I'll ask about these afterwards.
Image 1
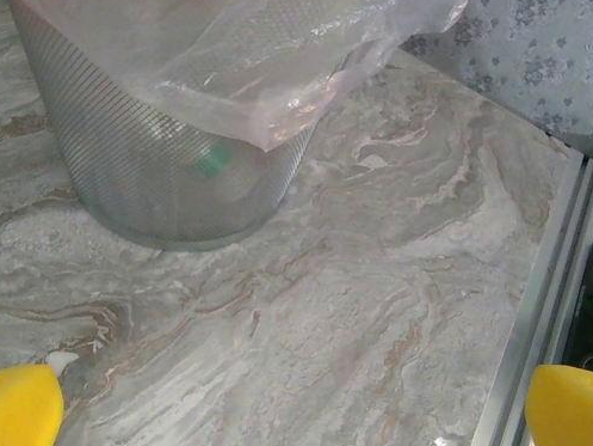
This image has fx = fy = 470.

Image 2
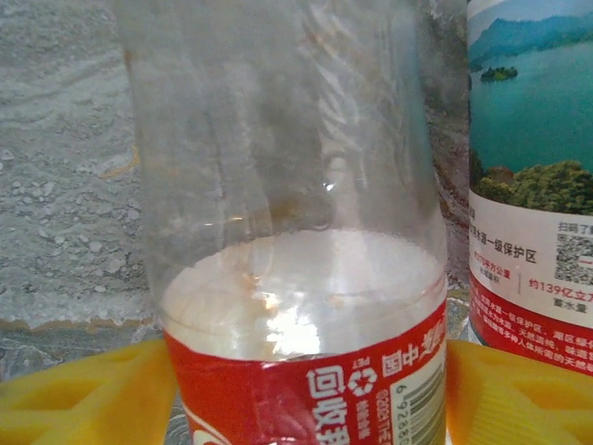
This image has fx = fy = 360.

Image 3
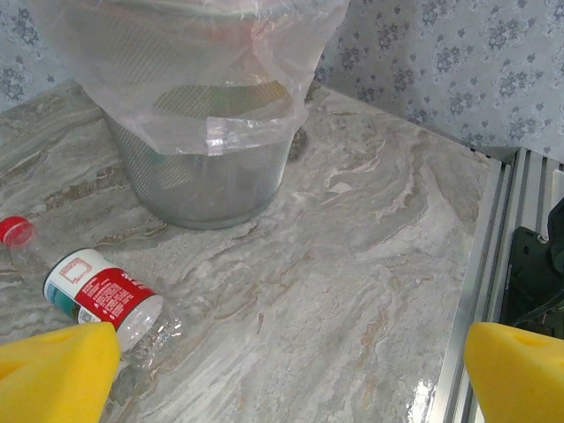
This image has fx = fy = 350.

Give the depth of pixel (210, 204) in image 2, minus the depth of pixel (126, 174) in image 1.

-0.225 m

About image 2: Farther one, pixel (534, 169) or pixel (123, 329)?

Pixel (123, 329)

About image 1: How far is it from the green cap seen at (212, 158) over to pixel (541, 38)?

0.544 m

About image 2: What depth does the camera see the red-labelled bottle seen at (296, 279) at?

0.069 m

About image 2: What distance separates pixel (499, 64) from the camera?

0.076 m

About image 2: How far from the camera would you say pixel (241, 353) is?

0.064 m

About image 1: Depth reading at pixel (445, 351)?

0.415 m

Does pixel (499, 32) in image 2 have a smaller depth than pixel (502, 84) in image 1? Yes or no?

Yes

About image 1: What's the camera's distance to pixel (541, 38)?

0.637 m

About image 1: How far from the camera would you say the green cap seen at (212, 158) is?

0.321 m

